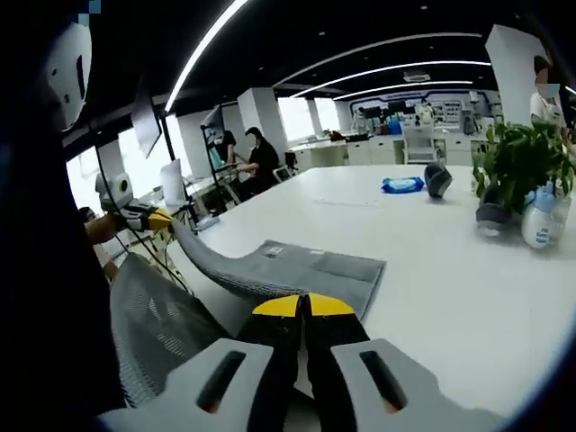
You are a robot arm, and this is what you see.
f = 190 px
Tell me how far it is between the surface at x=409, y=107 and the surface at x=377, y=149. In feet, please.
12.2
Depth reading at the surface at x=409, y=107 in feet?
14.9
Is it the case that the surface at x=292, y=82 lies farther from the camera than the surface at x=299, y=237? Write 1 for yes and 0 for no.
1
What is the distance between the camera and the surface at x=377, y=149 in feet?
8.6
Depth to the surface at x=354, y=263, please. In feet, please.
1.3
Let me check the distance from the surface at x=420, y=164 to the surface at x=354, y=263. In feet, please.
8.5
Camera-to-surface at x=420, y=164 range in feet?
7.4
Tell me if the surface at x=277, y=86 is beyond 7 feet from the camera. Write 1 for yes and 0 for no.
1
